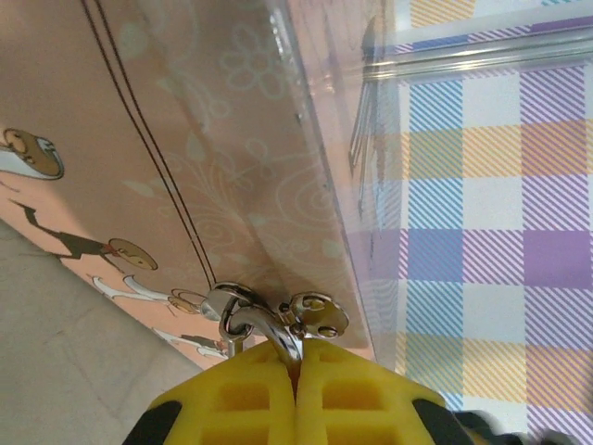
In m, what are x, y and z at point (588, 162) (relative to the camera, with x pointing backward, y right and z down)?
(-0.557, 0.461, -0.094)

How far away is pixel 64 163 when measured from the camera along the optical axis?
2.69 inches

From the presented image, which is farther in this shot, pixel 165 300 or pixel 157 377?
pixel 157 377

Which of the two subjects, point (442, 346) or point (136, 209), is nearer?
point (136, 209)

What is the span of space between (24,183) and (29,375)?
57 mm

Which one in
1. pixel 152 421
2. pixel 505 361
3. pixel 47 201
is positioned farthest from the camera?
pixel 505 361

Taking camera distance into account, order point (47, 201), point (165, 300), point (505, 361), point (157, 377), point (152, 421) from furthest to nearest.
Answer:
1. point (505, 361)
2. point (157, 377)
3. point (165, 300)
4. point (47, 201)
5. point (152, 421)

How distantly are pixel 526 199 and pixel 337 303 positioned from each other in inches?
24.45

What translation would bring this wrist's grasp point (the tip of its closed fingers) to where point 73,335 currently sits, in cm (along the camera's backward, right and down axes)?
(-1.8, -6.8, -0.1)

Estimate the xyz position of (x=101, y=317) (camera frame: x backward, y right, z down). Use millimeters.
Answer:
(-121, -63, 31)

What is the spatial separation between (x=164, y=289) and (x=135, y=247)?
0.02m

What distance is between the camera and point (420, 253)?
2.049 ft

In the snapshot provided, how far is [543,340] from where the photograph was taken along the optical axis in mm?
546

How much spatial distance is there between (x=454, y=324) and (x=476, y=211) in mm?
190

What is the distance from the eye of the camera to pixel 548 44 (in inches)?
22.69

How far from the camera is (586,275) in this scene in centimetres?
53.9

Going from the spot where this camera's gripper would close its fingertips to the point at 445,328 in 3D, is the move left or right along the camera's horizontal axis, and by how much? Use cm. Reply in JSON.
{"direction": "right", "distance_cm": 25.3}

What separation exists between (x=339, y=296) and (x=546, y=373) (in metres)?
0.63

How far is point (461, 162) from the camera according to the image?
622mm

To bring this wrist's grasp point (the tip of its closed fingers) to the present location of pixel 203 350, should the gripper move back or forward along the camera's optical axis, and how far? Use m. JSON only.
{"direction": "forward", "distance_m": 0.052}

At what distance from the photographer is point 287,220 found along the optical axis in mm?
66

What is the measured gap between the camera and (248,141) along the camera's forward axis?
5.5 centimetres

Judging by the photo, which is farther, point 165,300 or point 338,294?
point 165,300

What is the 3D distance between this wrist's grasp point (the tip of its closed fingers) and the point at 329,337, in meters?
0.01

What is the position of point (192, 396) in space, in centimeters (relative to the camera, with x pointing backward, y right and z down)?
(-6.4, -1.8, 3.1)

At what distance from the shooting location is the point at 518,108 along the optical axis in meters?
0.60

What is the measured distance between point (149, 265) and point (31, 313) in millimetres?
38
